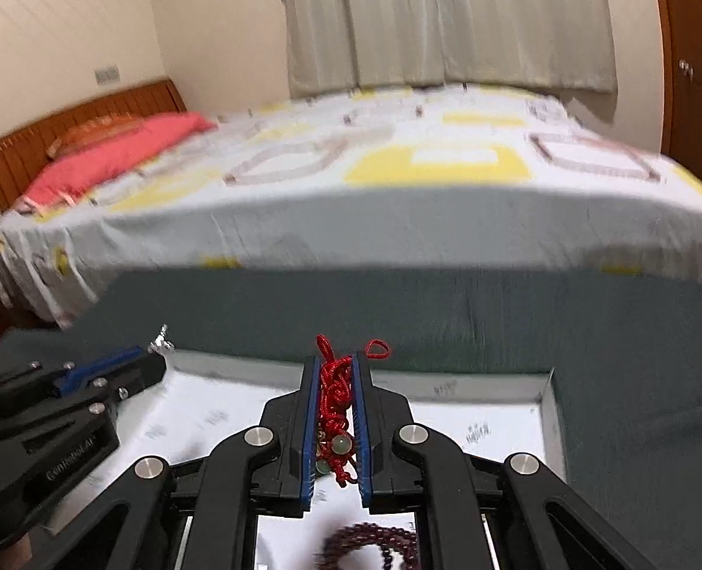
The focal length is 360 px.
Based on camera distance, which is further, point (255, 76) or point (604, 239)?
point (255, 76)

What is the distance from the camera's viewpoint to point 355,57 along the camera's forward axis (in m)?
1.49

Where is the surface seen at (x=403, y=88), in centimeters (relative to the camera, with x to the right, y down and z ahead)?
(25.9, -93.7, 152.3)

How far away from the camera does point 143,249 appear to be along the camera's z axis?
58.0cm

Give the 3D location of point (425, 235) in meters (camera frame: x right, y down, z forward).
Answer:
(0.090, -0.059, 0.426)

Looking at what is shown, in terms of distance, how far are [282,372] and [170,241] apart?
409 millimetres

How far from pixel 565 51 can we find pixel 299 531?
1.87m

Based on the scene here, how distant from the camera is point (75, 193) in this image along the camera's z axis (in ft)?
2.87

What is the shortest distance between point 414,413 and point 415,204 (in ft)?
0.85

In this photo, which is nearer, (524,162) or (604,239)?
(604,239)

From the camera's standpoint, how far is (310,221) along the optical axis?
46.8 cm

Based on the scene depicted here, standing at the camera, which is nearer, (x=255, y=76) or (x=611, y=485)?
(x=611, y=485)

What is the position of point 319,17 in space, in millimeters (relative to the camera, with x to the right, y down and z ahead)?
(-139, -1306, 1396)

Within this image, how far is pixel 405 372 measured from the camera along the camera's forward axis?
9.62 inches

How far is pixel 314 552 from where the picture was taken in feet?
0.55

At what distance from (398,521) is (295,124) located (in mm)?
1098

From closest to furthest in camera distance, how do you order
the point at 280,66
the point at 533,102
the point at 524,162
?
the point at 524,162 → the point at 533,102 → the point at 280,66

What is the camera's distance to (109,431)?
0.10m

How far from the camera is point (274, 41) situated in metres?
1.57

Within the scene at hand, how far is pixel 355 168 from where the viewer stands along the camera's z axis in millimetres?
516

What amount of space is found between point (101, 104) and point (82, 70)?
25.0 centimetres

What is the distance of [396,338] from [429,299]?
6.8 centimetres

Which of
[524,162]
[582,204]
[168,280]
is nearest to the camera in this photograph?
[582,204]
